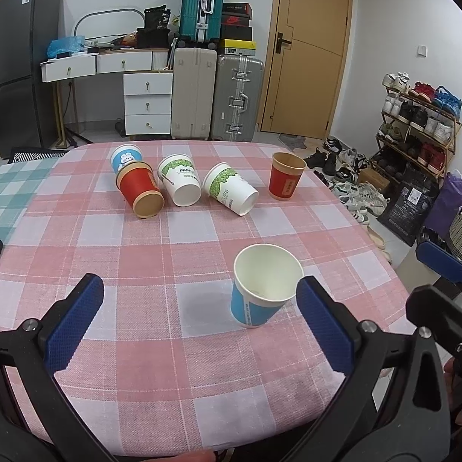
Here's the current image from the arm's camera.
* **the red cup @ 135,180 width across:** 6 centimetres
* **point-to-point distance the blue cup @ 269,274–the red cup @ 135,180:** 27 centimetres
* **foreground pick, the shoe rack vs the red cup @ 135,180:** The red cup
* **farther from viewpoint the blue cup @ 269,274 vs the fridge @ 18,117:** The fridge
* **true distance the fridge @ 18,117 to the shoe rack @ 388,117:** 314 centimetres
